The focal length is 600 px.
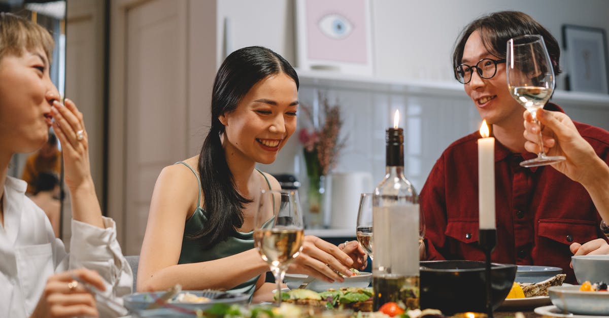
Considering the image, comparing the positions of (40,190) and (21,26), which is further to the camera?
(40,190)

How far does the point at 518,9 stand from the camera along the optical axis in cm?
454

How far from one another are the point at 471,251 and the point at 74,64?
3.19m

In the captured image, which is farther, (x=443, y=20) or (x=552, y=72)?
(x=443, y=20)

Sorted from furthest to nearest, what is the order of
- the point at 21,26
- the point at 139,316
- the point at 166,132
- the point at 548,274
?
the point at 166,132 > the point at 548,274 > the point at 21,26 > the point at 139,316

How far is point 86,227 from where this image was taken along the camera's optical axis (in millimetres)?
1111

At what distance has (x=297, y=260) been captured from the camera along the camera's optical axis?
1.14 m

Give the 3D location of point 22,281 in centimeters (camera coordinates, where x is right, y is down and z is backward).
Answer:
(-56, 24, -118)

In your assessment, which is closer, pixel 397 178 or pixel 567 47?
pixel 397 178

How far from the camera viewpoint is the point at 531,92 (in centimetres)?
131

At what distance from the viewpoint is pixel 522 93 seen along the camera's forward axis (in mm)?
1312

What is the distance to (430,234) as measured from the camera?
203 centimetres

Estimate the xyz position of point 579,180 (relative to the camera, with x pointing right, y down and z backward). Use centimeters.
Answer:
(68, 5, -148)

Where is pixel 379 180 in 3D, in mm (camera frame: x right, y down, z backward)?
(496, 141, -3957)

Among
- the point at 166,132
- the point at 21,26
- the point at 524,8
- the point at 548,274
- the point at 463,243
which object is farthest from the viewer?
the point at 524,8

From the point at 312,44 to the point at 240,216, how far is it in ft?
6.60

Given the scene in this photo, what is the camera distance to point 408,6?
13.4ft

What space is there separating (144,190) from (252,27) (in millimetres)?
1351

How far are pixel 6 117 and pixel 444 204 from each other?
1.47m

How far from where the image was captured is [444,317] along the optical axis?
32.7 inches

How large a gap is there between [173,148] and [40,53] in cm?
264

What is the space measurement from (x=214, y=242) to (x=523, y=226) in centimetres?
99

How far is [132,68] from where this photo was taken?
165 inches
